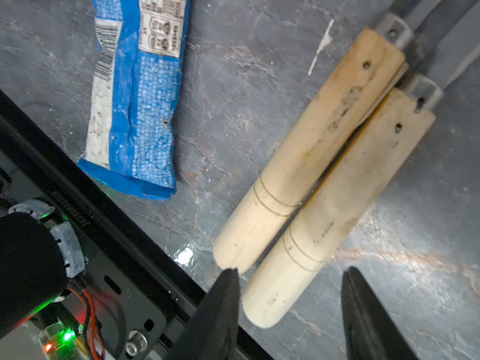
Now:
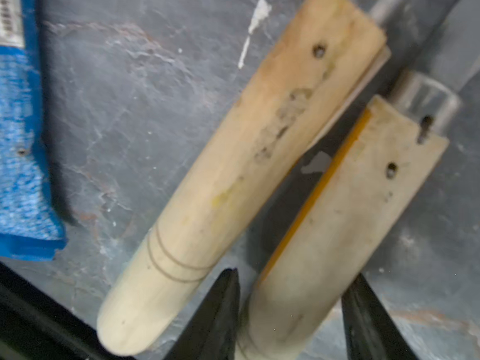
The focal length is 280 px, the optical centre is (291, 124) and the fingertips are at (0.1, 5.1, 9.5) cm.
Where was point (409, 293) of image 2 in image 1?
[419, 240]
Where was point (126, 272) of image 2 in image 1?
[237, 208]
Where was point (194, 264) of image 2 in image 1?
[286, 201]
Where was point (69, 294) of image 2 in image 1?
[165, 236]
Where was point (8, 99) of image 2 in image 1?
[165, 87]
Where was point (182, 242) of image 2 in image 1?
[280, 185]
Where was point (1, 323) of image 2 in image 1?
[116, 253]
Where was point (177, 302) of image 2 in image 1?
[271, 230]
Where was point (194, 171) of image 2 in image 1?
[290, 137]
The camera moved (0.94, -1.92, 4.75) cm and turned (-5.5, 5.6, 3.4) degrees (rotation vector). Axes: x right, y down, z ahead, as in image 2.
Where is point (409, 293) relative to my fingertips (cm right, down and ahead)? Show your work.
Same point in image 1: (419, 240)
Lens distortion: small
Without the rotation = (419, 240) rotated by (5.5, -5.6, -3.4) degrees = (389, 199)
Shift in y = 199 - 293 = -94 px
Pixels from centre = 199 - 124 = 75 px
Depth = (focal length * move down - pixels from centre * move ahead) / shift = (280 * (-1.92) - 75 * 4.75) / (-94) = (-537.6 - 356.25) / (-94) = -893.85 / (-94) = 9.5 cm
Right of the camera: about 4.0 cm
Down from the camera: about 5.4 cm
From the fingertips = (right, down, depth) - fingertips = (4.0, 5.4, 9.5) - (0.1, 5.1, 9.5) = (3.9, 0.3, 0.0) cm
Would closing now pinch that exact spot? maybe
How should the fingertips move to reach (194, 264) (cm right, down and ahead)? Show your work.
Same point in image 1: (286, 201)
Lens distortion: small
Without the rotation = (286, 201) rotated by (5.5, -5.6, -3.4) degrees = (263, 174)
Shift in y = 174 - 264 = -90 px
Pixels from centre = 174 - 124 = 50 px
Depth = (focal length * move down - pixels from centre * move ahead) / shift = (280 * (-1.92) - 50 * 4.75) / (-90) = (-537.6 - 237.5) / (-90) = -775.1 / (-90) = 8.6 cm
Right of the camera: about -3.0 cm
Down from the camera: about 4.0 cm
From the fingertips = (right, down, depth) - fingertips = (-3.0, 4.0, 8.6) - (0.1, 5.1, 9.5) = (-3.1, -1.1, -0.9) cm
Would closing now pinch that exact spot? maybe
